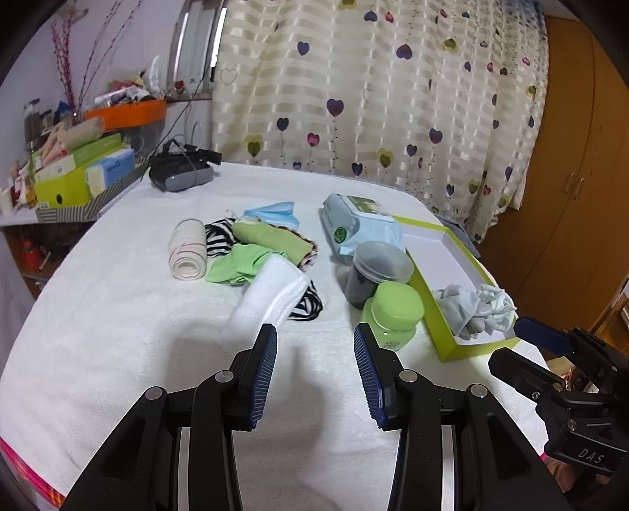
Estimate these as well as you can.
The distance between the lens and the heart-print curtain @ (393, 98) is 65.4 centimetres.
For the surface at (209, 339) versus the surface at (440, 195), the deeper object is the surface at (440, 195).
Relative to the camera, the towel-covered tabletop @ (118, 315) sits at a depth of 19.5 centimetres.
The nearer to the camera, of the surface at (471, 348) and the surface at (393, 231), is the surface at (471, 348).
The surface at (306, 388) appears at a camera distance of 19.0 centimetres.
From the lens, the surface at (406, 396) is about 6.9 centimetres away.
